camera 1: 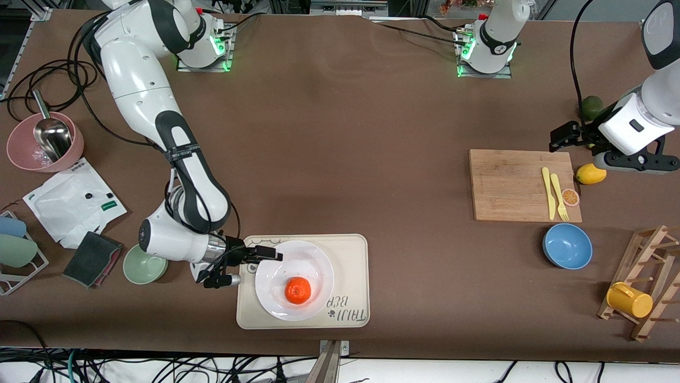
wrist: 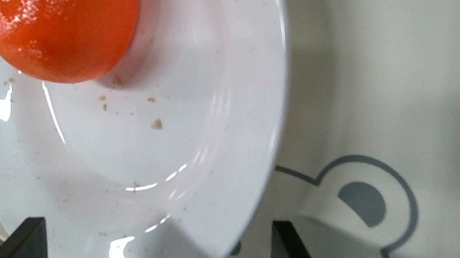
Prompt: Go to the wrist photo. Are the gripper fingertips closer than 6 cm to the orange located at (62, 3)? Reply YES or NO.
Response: NO.

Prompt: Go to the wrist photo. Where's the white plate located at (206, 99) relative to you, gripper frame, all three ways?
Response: Right: 1.9 cm, up: 5.3 cm and forward: 1.8 cm.

